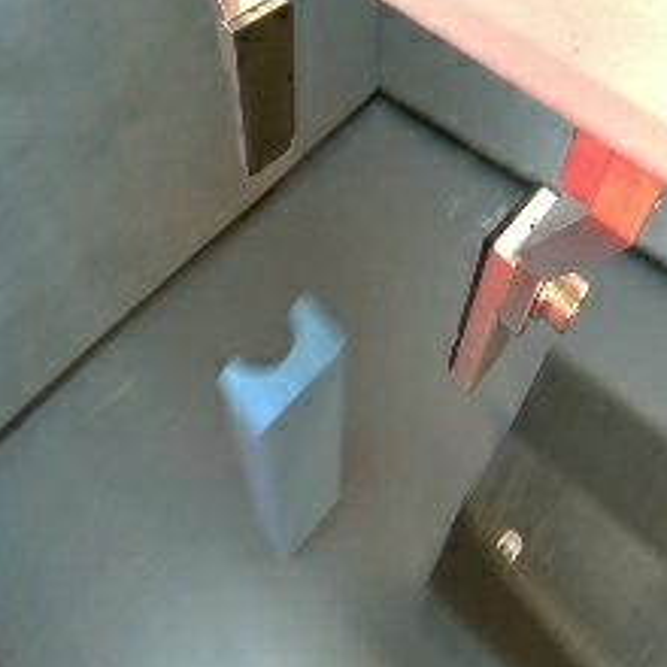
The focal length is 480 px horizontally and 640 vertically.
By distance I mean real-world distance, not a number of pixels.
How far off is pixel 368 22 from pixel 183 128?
0.592 feet

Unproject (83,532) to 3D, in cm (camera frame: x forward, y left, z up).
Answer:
(23.7, 12.7, -7.5)

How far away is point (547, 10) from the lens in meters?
0.07

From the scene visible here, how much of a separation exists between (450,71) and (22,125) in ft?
0.97

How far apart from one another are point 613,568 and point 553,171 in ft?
0.68

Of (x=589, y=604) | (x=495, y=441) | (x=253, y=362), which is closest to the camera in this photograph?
(x=589, y=604)

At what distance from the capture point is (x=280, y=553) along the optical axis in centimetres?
23.0

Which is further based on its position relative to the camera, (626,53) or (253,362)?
(253,362)

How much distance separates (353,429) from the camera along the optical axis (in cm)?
26.4

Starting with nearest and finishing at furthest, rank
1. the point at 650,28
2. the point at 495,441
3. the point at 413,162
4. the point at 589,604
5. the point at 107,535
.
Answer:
the point at 650,28, the point at 589,604, the point at 107,535, the point at 495,441, the point at 413,162

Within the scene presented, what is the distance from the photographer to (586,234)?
0.09 m

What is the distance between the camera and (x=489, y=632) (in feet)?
0.66

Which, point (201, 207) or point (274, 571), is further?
point (201, 207)

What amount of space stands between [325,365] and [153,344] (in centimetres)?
16.8

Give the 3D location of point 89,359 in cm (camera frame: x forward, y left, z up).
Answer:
(28.4, 14.8, -1.2)

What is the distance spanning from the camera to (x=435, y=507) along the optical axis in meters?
0.24

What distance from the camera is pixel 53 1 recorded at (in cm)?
26.6

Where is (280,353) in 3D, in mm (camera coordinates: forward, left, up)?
(287, 32, -9)

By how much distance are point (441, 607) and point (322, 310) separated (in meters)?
0.15

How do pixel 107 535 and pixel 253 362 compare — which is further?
pixel 253 362

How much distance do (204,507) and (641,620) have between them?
0.21m

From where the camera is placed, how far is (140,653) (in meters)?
0.21

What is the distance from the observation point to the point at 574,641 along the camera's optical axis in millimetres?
162
